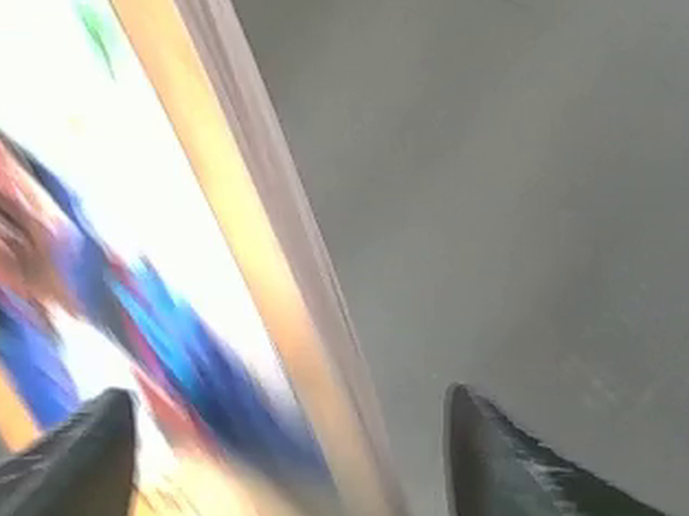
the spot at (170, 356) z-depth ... 14.3 cm
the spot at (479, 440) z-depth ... 12.3 cm
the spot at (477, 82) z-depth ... 36.3 cm
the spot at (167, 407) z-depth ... 15.2 cm
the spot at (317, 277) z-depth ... 11.5 cm
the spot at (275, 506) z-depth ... 14.3 cm
